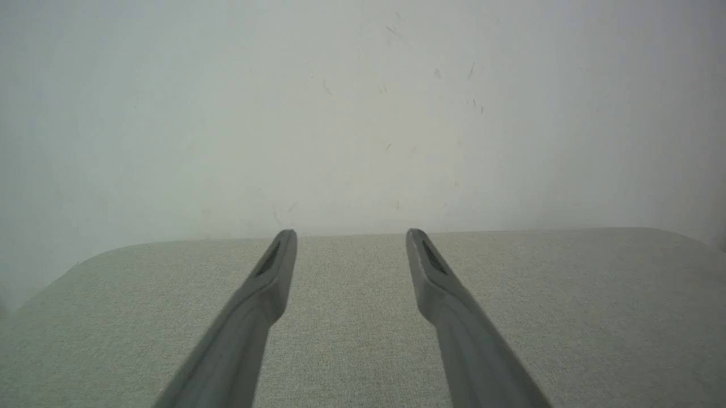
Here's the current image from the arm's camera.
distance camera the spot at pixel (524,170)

about 24.3 in

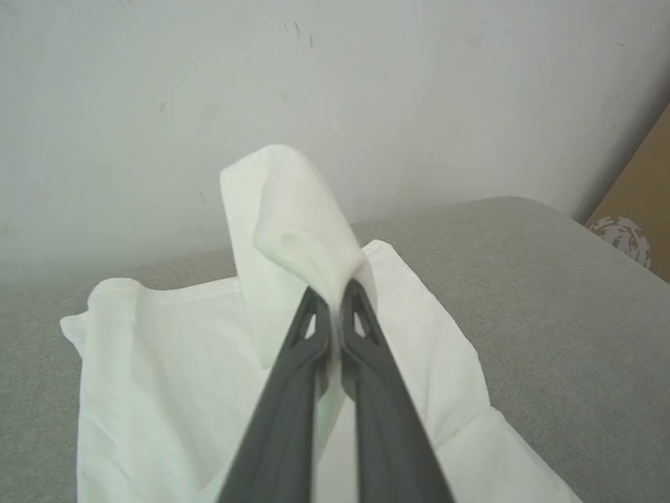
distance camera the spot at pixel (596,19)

about 24.1 in

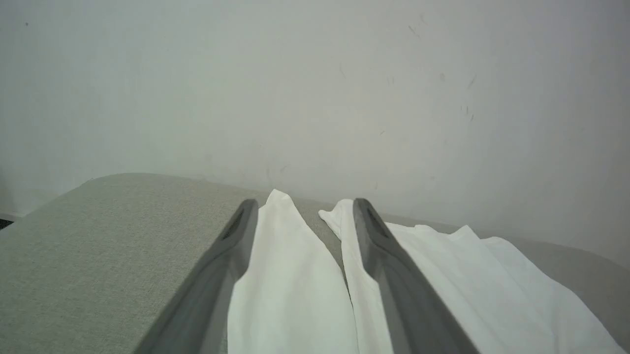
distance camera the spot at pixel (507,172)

about 23.0 in

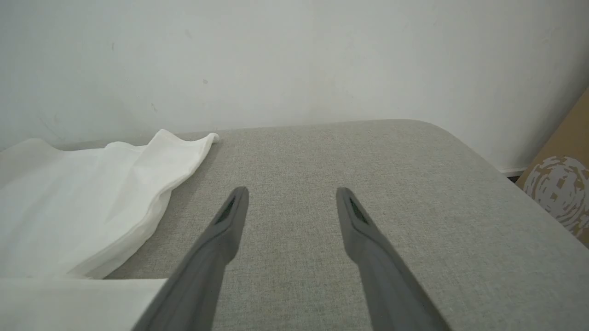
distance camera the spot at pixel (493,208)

about 9.1 in

